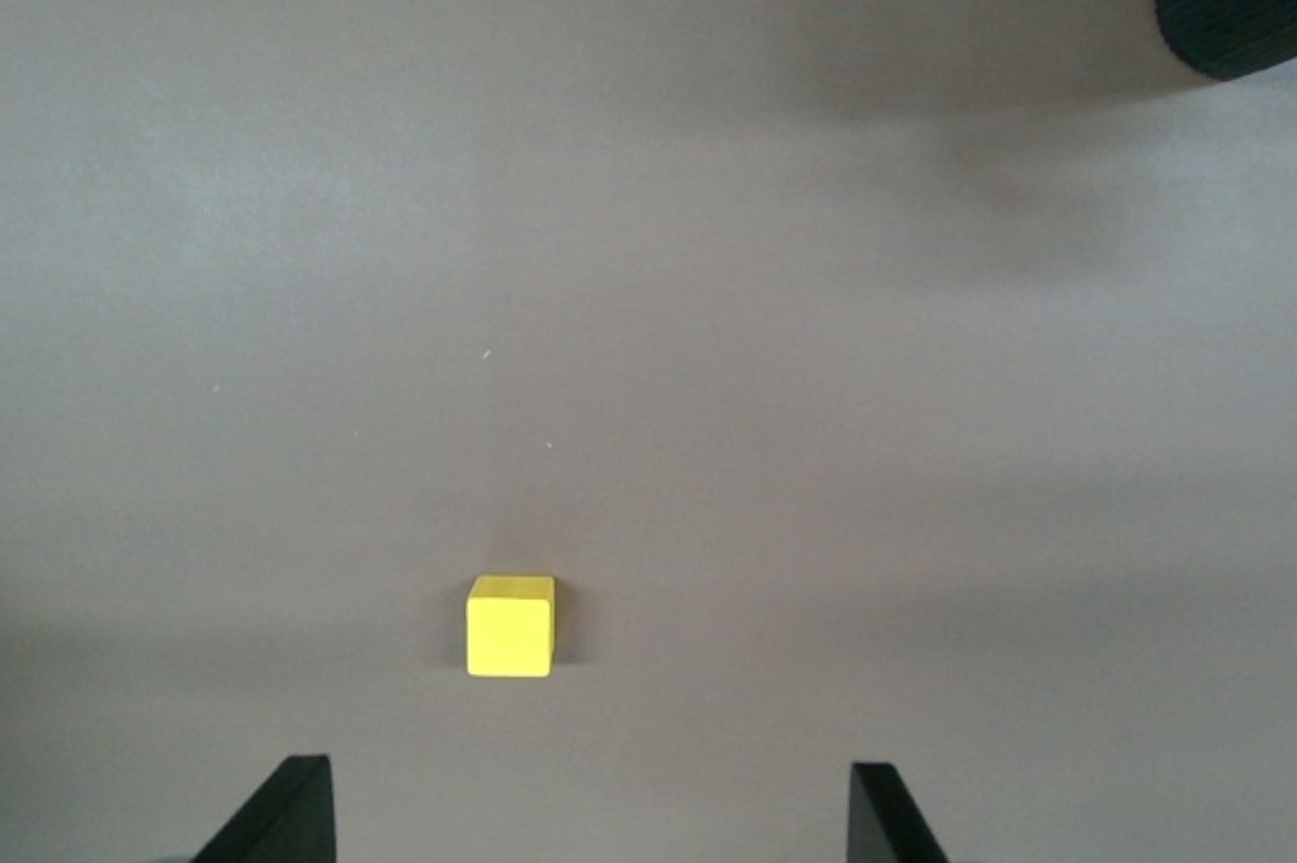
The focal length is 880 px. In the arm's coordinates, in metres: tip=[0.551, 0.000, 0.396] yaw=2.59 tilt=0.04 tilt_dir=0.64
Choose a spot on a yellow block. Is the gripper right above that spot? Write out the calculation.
Yellow block: pixel (512, 607)
Going straight down, the gripper lands at: (643, 464)
Offset right in the picture ~ -0.079 m
Offset up in the picture ~ -0.079 m
Picture right, in the arm's axes = (cos(yaw), sin(yaw)) = (cos(2.59), sin(2.59)) = (-0.852, 0.524)
Picture up, in the arm's axes = (-sin(yaw), cos(yaw)) = (-0.524, -0.852)
Move = offset right * picture right + offset up * picture up = -0.079 * (-0.852, 0.524) + (-0.079) * (-0.524, -0.852) = (0.109, 0.026) m
Target = tip + move = (0.551, 0.000) + (0.109, 0.026) = (0.660, 0.026) m
Distance to move = sqrt(0.109**2 + 0.026**2) = 0.112 m
Lined up (within 0.02 m)? 0.112 >= 0.02, so no
